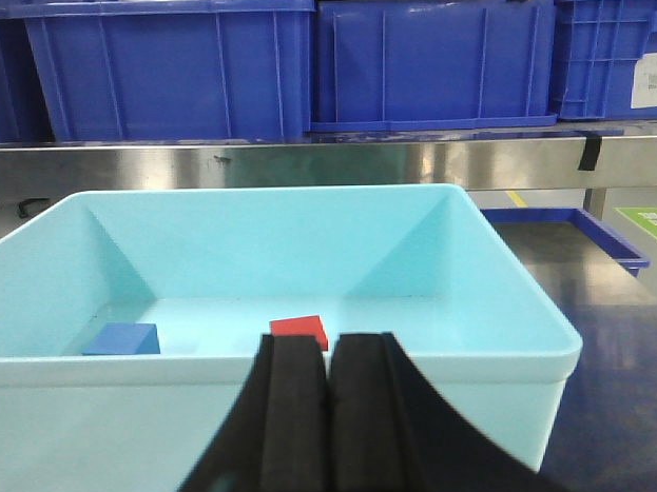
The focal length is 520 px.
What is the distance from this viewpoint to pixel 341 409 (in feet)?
0.290

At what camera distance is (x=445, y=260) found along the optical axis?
1.329ft

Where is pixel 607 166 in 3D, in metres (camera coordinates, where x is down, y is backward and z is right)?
(-0.086, -0.570, 0.302)

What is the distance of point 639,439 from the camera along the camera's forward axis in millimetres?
310

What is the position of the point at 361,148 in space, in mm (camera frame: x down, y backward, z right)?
(-105, -556, 35)

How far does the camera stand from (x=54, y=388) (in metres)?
0.208

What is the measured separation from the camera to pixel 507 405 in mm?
207

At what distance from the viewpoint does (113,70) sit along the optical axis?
0.602 meters

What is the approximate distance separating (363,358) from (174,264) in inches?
13.78

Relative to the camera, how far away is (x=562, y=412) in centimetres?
33.2

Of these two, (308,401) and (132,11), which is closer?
(308,401)

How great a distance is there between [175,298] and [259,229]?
9.8cm

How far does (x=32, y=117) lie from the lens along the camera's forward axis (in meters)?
0.668

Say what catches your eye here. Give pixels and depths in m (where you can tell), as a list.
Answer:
- blue cube (121,338): 0.340 m
- red cube (301,328)
- light cyan bin (220,372): 0.198 m

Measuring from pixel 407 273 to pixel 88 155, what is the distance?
37.4 cm

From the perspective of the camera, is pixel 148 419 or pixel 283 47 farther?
pixel 283 47

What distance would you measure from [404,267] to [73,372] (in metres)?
0.269

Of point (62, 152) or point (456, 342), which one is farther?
point (62, 152)
